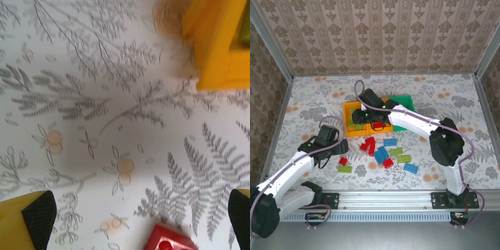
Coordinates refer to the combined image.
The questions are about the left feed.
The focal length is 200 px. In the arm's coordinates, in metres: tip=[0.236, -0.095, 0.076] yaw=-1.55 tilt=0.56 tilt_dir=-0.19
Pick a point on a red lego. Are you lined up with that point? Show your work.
Red lego: at (170, 241)
Where the gripper would land: (130, 177)
Gap right in the picture ≈ 0.026 m
Gap up in the picture ≈ -0.042 m
Picture right, in the arm's axes = (cos(yaw), sin(yaw)) = (cos(-1.55), sin(-1.55)) = (0.021, -1.000)
Picture up, in the arm's axes = (-sin(yaw), cos(yaw)) = (1.000, 0.021)
Move = gap right × picture right + gap up × picture up = 0.026 × (0.021, -1.000) + (-0.042) × (1.000, 0.021) = (-0.041, -0.027) m
New position = tip + move = (0.236, -0.095) + (-0.041, -0.027) = (0.195, -0.122) m
Distance to move = √((-0.041)² + (-0.027)²) = 0.049 m
Lined up (within 0.02 m)? 0.049 ≥ 0.02, so no
